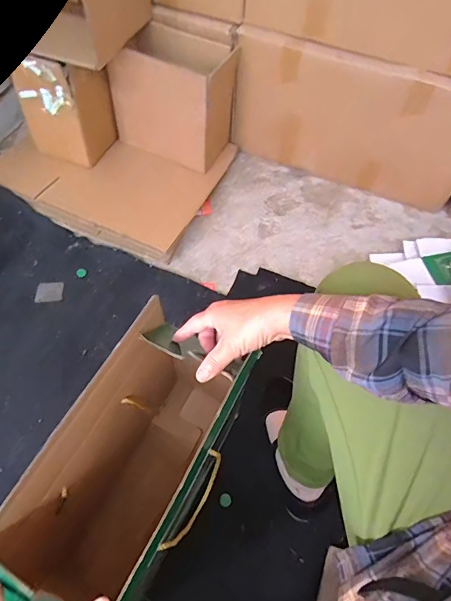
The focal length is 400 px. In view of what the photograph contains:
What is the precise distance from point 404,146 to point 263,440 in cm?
75.3

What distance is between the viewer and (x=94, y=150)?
1.008m

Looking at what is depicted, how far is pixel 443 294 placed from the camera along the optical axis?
2.758 ft

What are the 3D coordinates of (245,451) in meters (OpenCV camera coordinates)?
(0.037, 0.276, 0.736)

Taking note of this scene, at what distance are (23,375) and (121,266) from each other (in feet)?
1.039

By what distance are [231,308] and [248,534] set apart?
18.23 inches

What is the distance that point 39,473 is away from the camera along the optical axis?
1.482 feet

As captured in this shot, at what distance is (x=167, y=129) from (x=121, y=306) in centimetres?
44.6

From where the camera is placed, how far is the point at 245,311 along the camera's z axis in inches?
16.79

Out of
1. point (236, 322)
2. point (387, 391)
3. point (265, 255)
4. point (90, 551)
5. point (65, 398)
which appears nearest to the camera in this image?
point (387, 391)

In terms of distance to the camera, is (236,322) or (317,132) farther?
(317,132)

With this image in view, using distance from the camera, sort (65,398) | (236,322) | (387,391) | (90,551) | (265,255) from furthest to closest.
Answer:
(265,255), (65,398), (90,551), (236,322), (387,391)

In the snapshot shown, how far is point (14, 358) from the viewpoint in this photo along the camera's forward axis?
825 millimetres

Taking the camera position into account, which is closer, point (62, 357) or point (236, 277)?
point (62, 357)

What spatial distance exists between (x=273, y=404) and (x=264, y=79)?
28.73 inches

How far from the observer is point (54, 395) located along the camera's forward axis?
794 mm

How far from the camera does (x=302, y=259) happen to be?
3.189ft

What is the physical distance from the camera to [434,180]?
1010 millimetres

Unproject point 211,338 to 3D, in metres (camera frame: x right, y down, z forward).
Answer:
(-0.017, 0.047, 0.495)

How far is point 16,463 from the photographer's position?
2.419 feet

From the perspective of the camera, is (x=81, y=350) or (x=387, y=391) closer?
(x=387, y=391)

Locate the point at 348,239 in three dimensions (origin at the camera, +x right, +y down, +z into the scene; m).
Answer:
(0.305, -0.152, 0.999)

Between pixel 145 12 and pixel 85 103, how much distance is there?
0.246m
